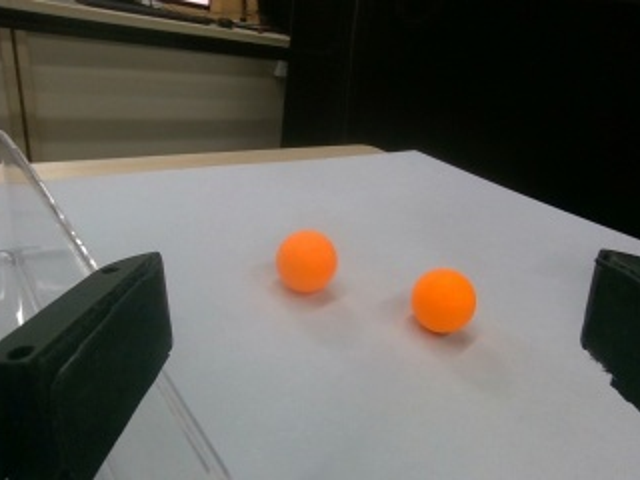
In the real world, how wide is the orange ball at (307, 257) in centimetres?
about 3.8 cm

